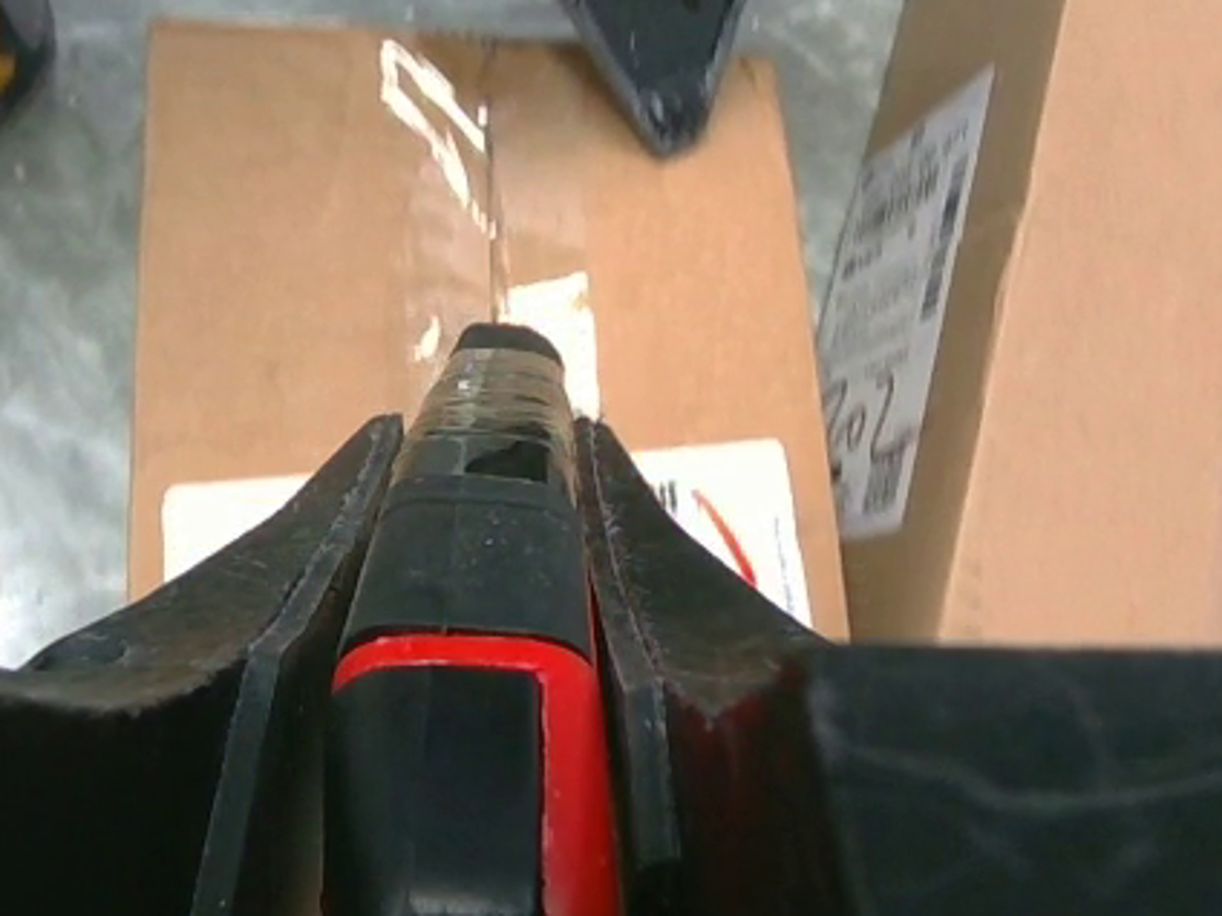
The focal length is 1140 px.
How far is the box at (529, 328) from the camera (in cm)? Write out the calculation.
Physical span ≈ 14.7 cm
Edges: (139, 306), (812, 345)
Span in pixels = √((812 - 139)² + (345 - 306)²) = 674 px
Distance = focal length × physical span / span in pixels = 1140 × 14.7 / 674 = 24.9 cm
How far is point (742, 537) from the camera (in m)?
0.242
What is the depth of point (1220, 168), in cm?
27.6
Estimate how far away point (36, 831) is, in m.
0.046
